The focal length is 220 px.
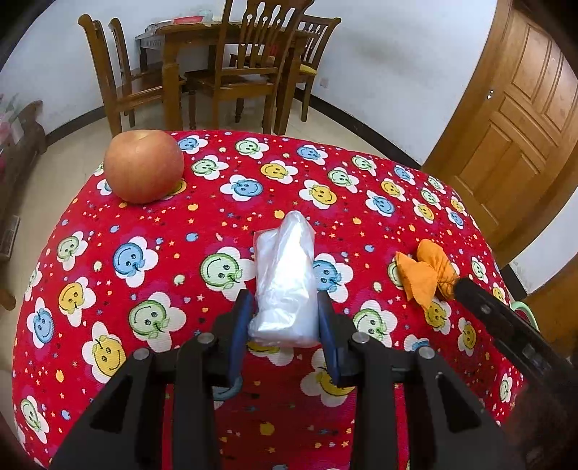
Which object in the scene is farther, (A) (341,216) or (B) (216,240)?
(A) (341,216)

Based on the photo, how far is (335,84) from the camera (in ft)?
5.075

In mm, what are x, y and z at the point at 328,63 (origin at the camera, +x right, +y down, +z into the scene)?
(370, -1528, 1468)

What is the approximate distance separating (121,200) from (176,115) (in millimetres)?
935

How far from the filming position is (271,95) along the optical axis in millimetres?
995

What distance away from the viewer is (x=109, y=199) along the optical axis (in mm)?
162

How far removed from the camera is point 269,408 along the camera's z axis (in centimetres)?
9.9

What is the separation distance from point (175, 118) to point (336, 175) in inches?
38.36

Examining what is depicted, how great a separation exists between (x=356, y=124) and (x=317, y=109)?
0.450 meters

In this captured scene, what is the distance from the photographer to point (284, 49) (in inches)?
30.85

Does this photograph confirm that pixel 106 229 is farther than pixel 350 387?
Yes

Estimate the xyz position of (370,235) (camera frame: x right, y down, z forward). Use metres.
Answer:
(0.076, -0.003, 0.192)

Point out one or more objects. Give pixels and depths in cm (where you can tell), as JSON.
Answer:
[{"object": "table", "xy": [180, 224], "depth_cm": 16.2}, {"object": "clear bag", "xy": [285, 278]}, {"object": "apple", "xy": [144, 166], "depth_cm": 14.2}]

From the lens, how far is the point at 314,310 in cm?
10.2

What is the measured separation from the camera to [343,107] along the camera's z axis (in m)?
1.624

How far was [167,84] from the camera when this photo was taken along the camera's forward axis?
681 millimetres

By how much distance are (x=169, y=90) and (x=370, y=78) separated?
1418mm

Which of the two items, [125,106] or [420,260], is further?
[125,106]
